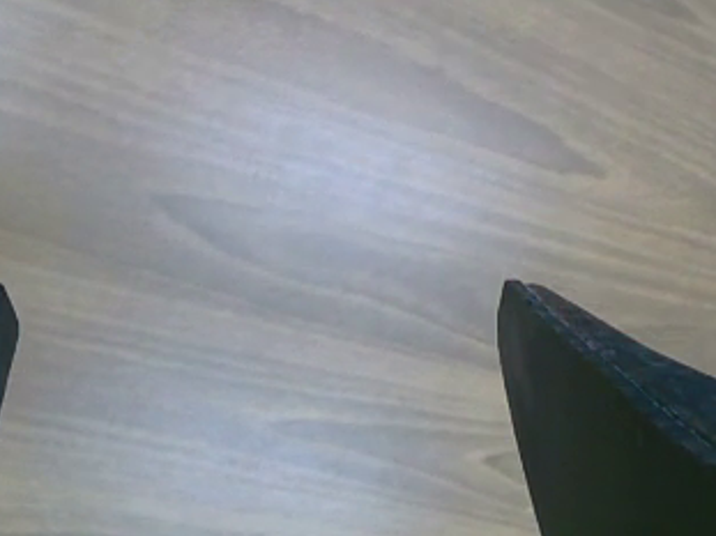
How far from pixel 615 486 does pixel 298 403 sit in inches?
9.56

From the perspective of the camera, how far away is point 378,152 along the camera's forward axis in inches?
13.44

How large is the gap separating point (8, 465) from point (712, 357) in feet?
1.030

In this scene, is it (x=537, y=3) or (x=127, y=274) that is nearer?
(x=127, y=274)

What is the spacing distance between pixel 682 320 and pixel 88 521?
27.3 cm

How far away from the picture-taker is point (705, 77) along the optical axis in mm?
410

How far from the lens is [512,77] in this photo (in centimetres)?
36.3

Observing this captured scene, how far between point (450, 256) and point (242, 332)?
0.090 metres

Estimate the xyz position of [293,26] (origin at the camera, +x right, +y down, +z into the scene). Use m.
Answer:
(-0.023, -0.087, 0.318)

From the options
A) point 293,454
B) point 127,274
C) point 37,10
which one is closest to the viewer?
point 37,10

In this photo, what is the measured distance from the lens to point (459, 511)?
0.382 meters

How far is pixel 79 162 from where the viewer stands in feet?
0.957

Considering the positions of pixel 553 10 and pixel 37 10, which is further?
pixel 553 10

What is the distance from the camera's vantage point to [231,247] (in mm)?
320

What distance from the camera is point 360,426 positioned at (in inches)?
13.99

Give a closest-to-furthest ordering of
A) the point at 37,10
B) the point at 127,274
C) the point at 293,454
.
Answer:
the point at 37,10, the point at 127,274, the point at 293,454

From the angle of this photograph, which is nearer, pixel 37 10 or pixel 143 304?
pixel 37 10

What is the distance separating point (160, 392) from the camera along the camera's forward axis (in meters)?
0.317

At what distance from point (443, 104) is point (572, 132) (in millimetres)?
64

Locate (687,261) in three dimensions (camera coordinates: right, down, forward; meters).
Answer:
(0.148, -0.004, 0.420)

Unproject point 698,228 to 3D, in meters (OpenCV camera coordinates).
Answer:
(0.154, -0.018, 0.420)

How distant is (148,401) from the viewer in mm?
315
